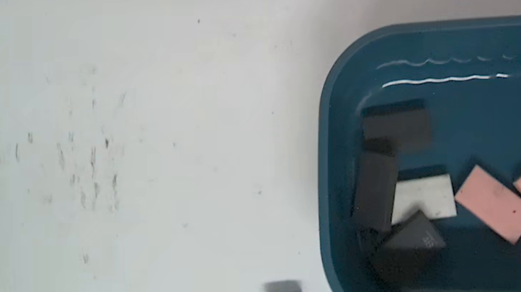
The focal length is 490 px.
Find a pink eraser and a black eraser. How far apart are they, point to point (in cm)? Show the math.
Pink eraser: pixel (483, 193), depth ≈ 30.8 cm
Black eraser: pixel (377, 172), depth ≈ 30.9 cm
Difference in the image plane ≈ 6.8 cm
Depth difference = 30.9 - 30.8 = 0.1 cm
Straight-line distance = √(difference in the image plane² + depth difference²) = √(6.8² + 0.1²) = 6.8 cm
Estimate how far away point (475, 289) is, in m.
0.303
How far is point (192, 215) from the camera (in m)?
0.343
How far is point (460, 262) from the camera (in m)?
0.309
